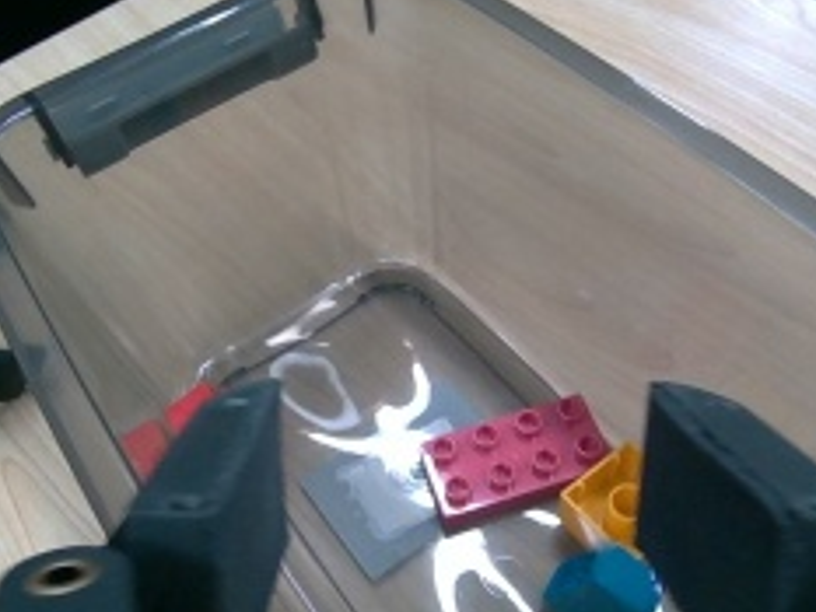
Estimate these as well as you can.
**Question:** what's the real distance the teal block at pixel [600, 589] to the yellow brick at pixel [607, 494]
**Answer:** 3.6 centimeters

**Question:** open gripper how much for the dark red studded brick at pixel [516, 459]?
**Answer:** 3.2 centimeters

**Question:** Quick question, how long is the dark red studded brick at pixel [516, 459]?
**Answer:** 6.2 centimeters

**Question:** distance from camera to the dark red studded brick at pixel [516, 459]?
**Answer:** 26.8 centimeters

